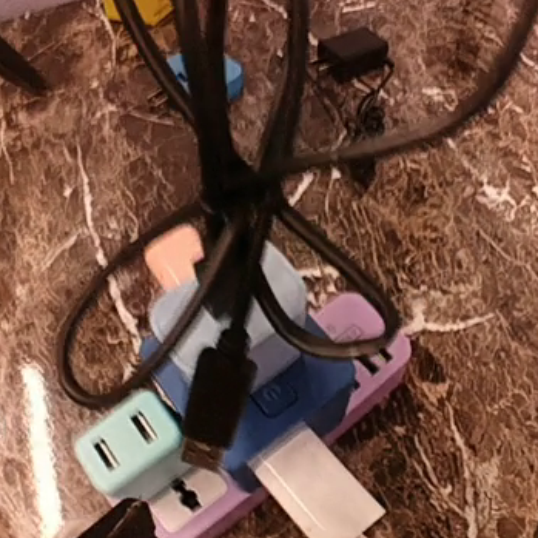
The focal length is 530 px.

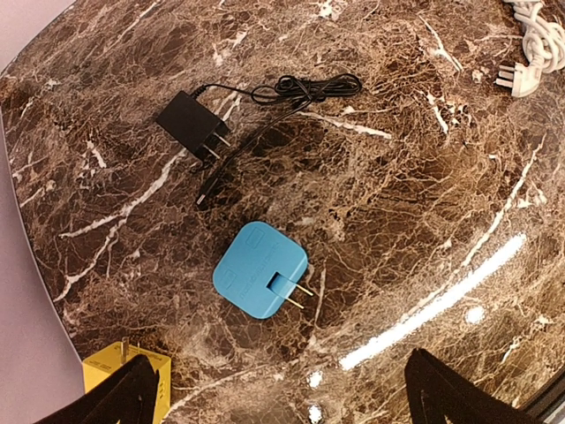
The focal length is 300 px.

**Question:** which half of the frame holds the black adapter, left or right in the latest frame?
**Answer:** Left.

